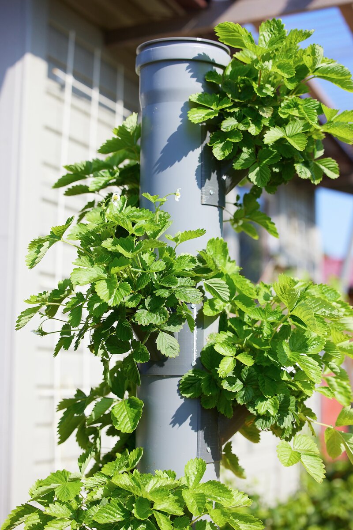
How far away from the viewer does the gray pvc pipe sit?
Roughly 1.107 meters.

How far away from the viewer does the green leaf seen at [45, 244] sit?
Roughly 1.010 meters.

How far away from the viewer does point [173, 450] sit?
Roughly 1.055 meters.

